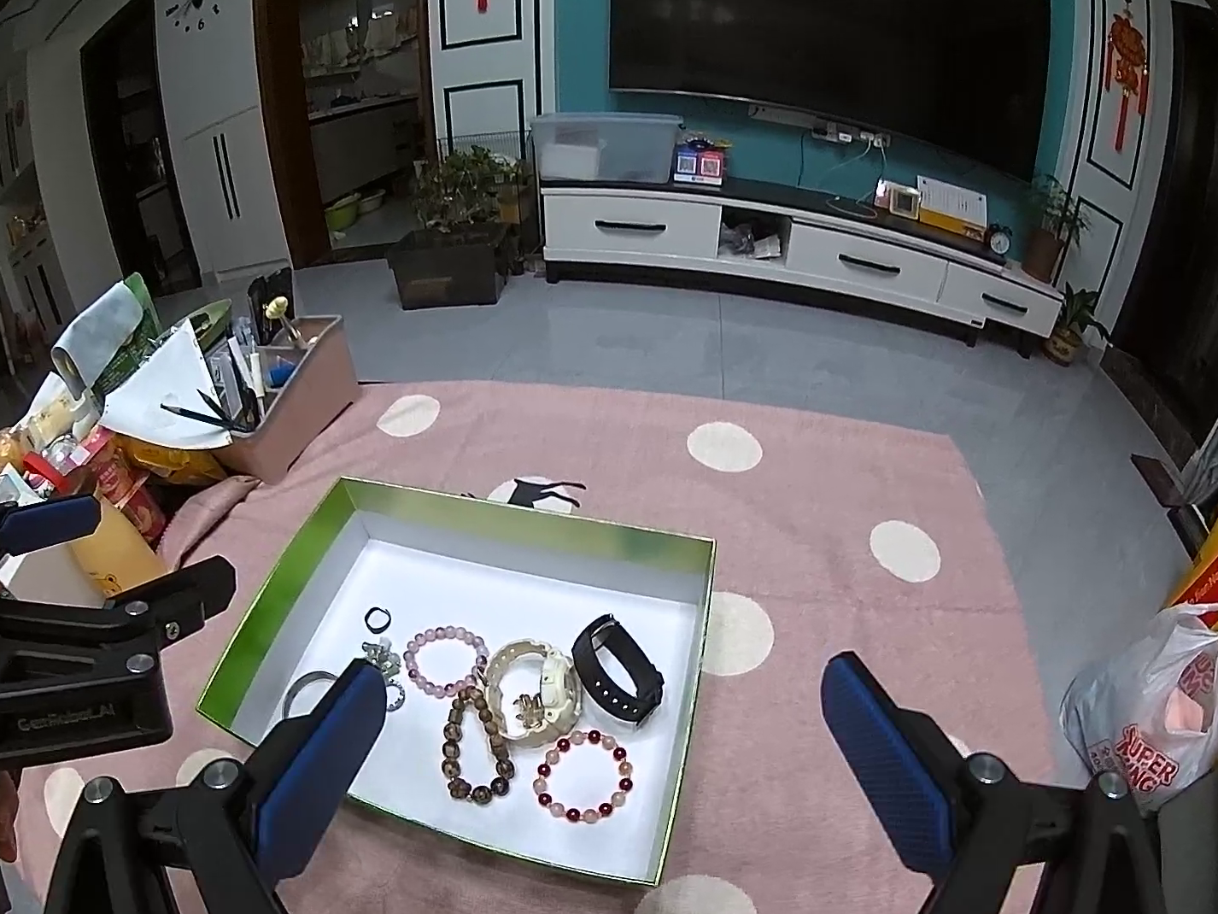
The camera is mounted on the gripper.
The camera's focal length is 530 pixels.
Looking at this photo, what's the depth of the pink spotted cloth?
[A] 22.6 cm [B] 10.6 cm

A

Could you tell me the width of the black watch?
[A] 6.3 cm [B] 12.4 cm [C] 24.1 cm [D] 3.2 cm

A

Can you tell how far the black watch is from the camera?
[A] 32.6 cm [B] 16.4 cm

A

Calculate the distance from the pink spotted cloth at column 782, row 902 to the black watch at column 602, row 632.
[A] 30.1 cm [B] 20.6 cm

B

